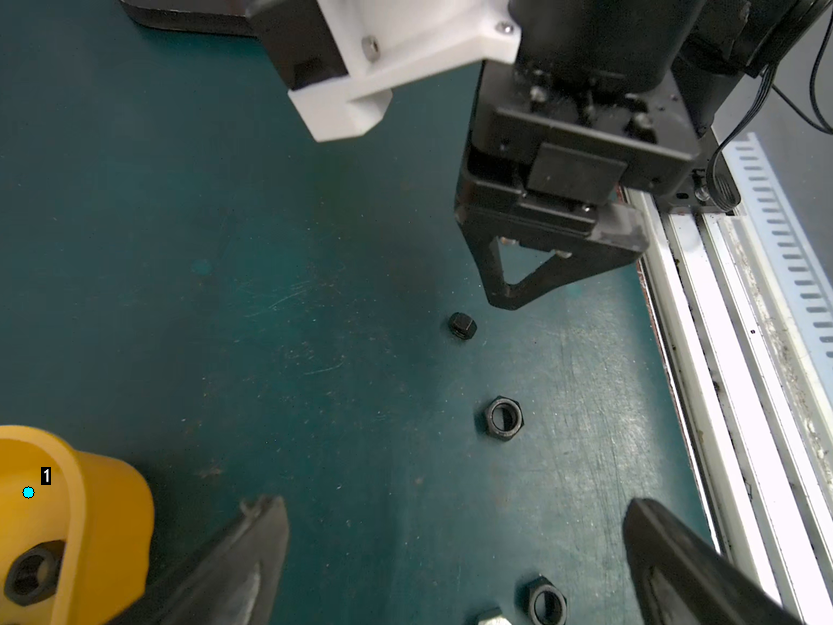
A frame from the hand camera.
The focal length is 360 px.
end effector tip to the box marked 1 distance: 27.6cm
